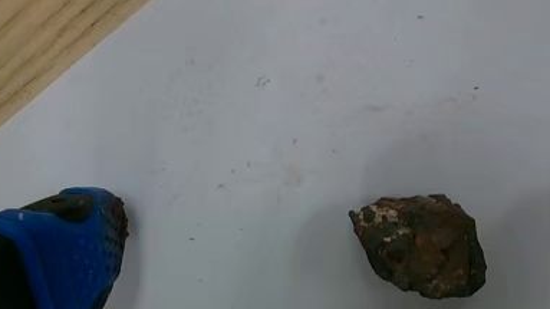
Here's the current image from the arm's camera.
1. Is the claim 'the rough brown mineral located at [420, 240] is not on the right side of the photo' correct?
no
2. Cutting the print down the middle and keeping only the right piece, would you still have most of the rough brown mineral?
yes
